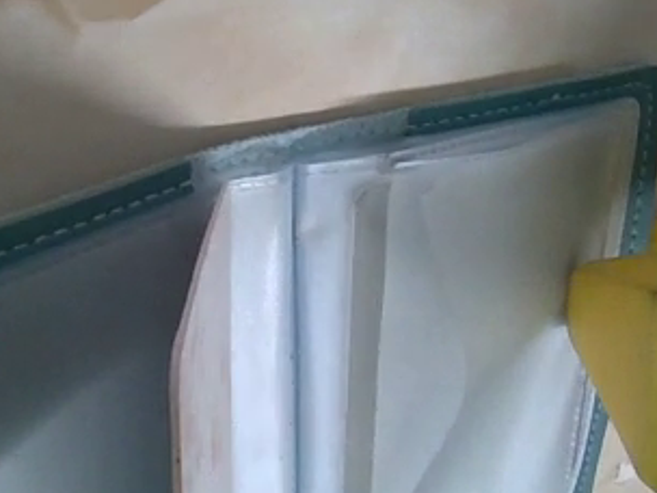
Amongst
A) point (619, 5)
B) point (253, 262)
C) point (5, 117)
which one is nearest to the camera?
point (5, 117)

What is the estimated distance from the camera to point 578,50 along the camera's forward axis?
0.161 m

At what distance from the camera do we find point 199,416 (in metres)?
0.124

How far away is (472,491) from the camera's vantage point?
6.76 inches

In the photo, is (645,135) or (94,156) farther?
(645,135)

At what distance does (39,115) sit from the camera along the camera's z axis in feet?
0.362

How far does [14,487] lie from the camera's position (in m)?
0.118

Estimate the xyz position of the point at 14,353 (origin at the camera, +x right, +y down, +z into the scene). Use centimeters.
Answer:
(-4.4, 1.5, 11.3)

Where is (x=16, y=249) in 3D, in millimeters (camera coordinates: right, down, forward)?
(-42, 0, 110)

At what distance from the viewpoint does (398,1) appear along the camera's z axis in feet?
0.446

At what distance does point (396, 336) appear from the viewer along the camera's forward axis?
0.147 m

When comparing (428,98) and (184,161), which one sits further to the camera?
(428,98)

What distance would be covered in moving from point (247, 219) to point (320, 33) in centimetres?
3.0

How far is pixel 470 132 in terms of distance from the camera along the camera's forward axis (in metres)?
0.146

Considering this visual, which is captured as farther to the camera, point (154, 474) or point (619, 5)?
point (619, 5)

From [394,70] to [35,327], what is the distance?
69mm

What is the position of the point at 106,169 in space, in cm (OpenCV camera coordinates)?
(-3.1, -1.1, 11.8)

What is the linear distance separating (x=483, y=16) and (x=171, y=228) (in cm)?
6.3

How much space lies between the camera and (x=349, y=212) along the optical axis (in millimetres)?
135

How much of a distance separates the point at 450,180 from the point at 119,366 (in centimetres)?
6.1

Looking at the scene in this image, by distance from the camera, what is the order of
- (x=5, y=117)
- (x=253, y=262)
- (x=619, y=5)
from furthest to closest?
(x=619, y=5), (x=253, y=262), (x=5, y=117)
